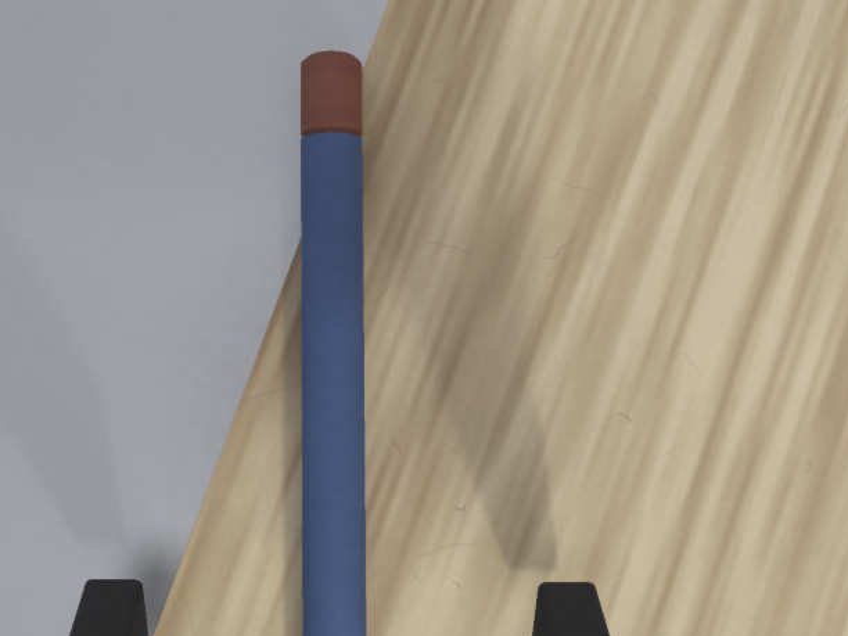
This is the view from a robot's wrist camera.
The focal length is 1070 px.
the spot at (719, 351) relative offset (hand frame) ... Right: 6.3 cm, up: 2.9 cm, forward: 3.1 cm
the pen at pixel (333, 362) distance along gripper axis ... 2.3 cm
the spot at (214, 426) forward offset from the gripper tips along the gripper's axis ... 2.6 cm
end effector lateral offset to the pen at pixel (333, 362) ... Left: 0.1 cm
sideways move to the spot at (214, 426) ... Left: 2.1 cm
forward gap from the fingertips along the gripper's axis to the spot at (764, 166) ... 4.8 cm
end effector centering move for the spot at (764, 166) ... Right: 7.2 cm, up: 5.5 cm
